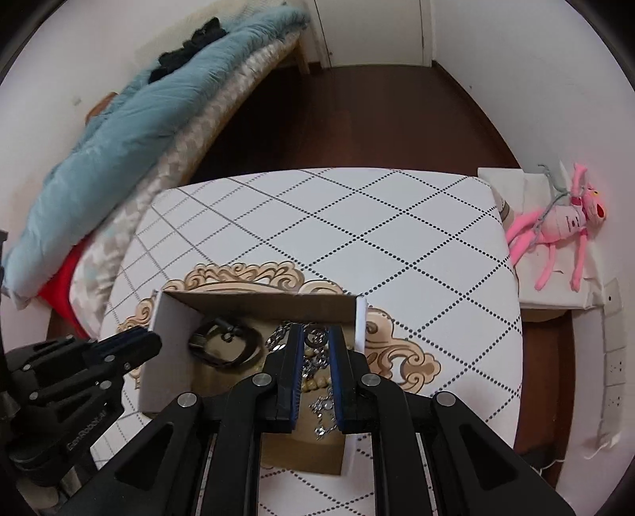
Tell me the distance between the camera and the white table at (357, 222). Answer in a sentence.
From the lens, the white table at (357, 222) is about 26.2 cm away.

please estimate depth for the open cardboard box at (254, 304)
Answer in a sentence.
From the lens, the open cardboard box at (254, 304) is about 19.1 cm away.

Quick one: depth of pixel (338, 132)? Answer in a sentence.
The distance between the lens and pixel (338, 132) is 103.9 cm.

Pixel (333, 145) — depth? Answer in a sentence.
The range from the camera to pixel (333, 145) is 99.9 cm.

